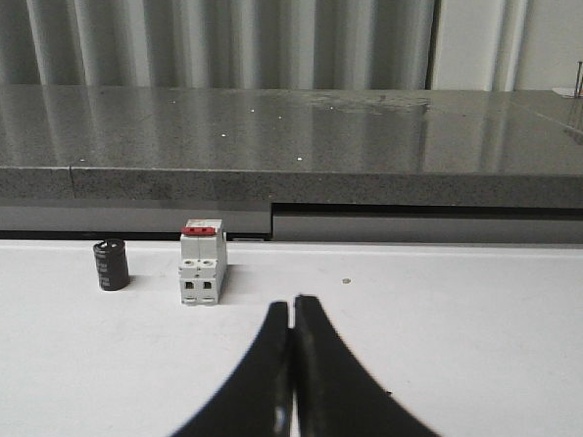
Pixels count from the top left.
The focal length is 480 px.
- the spot at pixel (579,83) z-depth: 108.9 cm
- depth difference (the spot at pixel (296,75) farther than the spot at pixel (271,206)): 52.6 cm
- camera depth of the spot at pixel (494,65): 107.7 cm
- the spot at pixel (521,265) observed depth: 55.7 cm
- lens-to-spot at pixel (31,195) distance: 56.8 cm
- the spot at pixel (409,17) depth value: 105.6 cm
